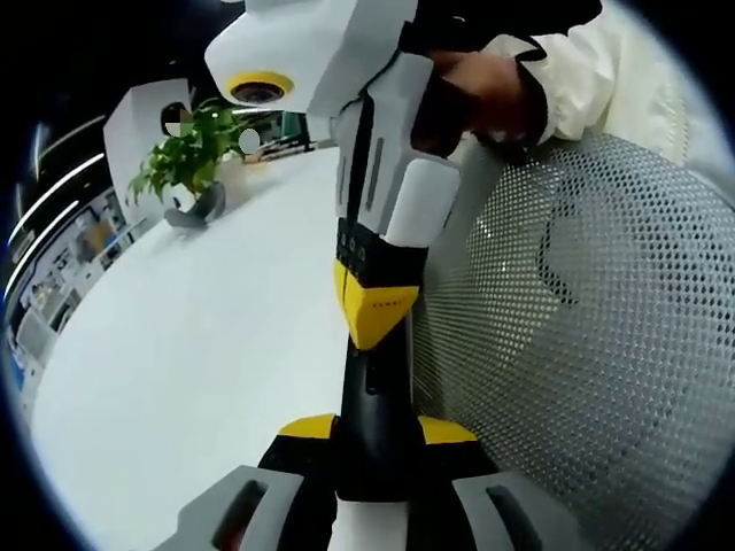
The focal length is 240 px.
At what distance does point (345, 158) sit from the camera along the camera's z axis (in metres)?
0.108

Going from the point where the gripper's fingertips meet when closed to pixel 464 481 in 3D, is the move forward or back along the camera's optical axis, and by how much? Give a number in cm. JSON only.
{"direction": "back", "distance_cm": 7.2}

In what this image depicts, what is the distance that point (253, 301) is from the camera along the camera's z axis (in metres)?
0.213

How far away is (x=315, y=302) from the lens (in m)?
0.202

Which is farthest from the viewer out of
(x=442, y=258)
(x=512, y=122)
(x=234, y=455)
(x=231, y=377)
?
(x=442, y=258)

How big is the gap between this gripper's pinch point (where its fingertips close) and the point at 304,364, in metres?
0.057

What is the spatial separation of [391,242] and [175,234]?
697 mm

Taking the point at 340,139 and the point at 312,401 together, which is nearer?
the point at 340,139

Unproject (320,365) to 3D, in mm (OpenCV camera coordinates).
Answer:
(-39, 47, 153)

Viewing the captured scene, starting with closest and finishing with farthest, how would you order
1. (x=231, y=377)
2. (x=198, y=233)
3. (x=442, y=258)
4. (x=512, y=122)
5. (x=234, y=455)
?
(x=512, y=122)
(x=234, y=455)
(x=231, y=377)
(x=442, y=258)
(x=198, y=233)

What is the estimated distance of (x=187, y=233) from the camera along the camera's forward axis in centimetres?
44.0

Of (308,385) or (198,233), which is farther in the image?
(198,233)

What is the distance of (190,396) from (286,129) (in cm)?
168.1

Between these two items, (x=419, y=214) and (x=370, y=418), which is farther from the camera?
(x=370, y=418)

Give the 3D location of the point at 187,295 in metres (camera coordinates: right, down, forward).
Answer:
(-0.244, 0.001, 0.237)

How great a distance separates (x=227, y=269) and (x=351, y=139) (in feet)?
0.833

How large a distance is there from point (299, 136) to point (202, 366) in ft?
5.537

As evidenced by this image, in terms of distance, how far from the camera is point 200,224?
1.359 ft

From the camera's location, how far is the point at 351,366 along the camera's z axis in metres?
0.123

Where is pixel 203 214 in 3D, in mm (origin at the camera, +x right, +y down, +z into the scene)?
(-438, -201, 463)

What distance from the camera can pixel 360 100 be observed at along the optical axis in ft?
0.268

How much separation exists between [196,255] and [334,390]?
36.3 cm

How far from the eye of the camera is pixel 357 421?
10.1 cm

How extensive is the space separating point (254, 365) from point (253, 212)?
1.286 ft

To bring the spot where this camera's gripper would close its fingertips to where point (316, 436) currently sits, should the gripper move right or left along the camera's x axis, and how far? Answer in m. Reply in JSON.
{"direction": "left", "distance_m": 0.022}

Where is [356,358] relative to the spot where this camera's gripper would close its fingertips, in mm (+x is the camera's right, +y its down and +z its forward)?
(-10, -16, 1)

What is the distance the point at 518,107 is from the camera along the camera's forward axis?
66mm
